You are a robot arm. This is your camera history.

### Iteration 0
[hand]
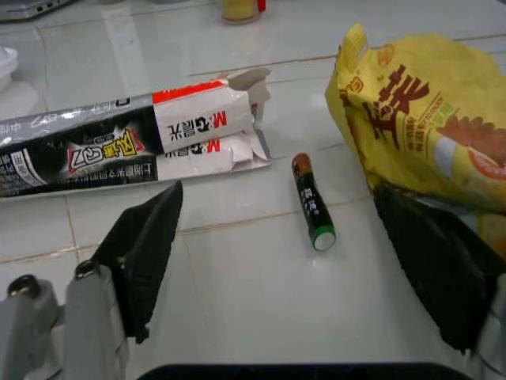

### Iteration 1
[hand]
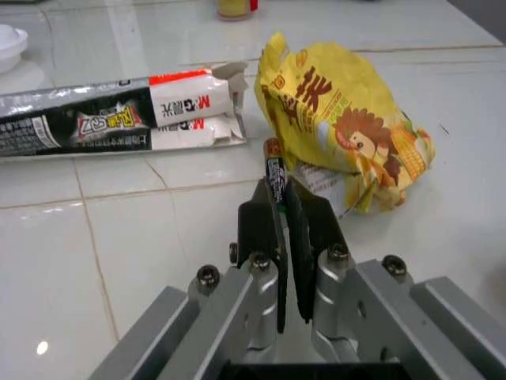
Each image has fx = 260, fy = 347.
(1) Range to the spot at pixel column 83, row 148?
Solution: About 16.5 cm.
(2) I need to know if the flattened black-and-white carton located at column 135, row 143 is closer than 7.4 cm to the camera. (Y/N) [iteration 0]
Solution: N.
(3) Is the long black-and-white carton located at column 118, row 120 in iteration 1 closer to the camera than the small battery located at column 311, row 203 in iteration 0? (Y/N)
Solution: N.
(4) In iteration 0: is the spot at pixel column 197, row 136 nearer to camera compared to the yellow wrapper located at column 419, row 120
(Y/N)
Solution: N.
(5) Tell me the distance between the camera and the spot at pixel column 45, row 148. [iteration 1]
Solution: About 16.3 cm.
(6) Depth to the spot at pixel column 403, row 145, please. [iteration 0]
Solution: About 10.1 cm.
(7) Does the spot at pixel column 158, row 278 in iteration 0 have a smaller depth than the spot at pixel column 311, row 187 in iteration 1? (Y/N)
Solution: Y.
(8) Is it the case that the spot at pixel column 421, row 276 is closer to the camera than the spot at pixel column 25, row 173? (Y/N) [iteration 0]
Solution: Y.
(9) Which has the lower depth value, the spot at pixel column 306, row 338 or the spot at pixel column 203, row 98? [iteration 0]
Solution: The spot at pixel column 306, row 338.
